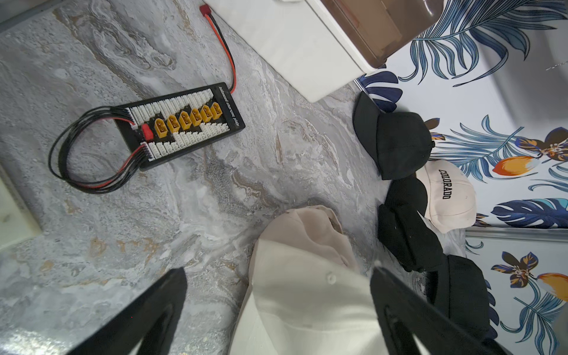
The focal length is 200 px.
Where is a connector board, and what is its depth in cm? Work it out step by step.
Pixel: (184, 120)
Edge pixels: (125, 140), (231, 98)
Size in the image = √((231 - 125)² + (140 - 98)²) = 114 px
Real size ≈ 13.7 cm
Distance from the camera = focal length · real size / size in the image = 200 · 13.7 / 114 = 24.0 cm
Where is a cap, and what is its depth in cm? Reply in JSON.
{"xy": [452, 207], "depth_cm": 55.4}
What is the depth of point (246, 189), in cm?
29.0
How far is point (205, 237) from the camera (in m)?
0.248
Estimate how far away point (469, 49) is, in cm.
40.2
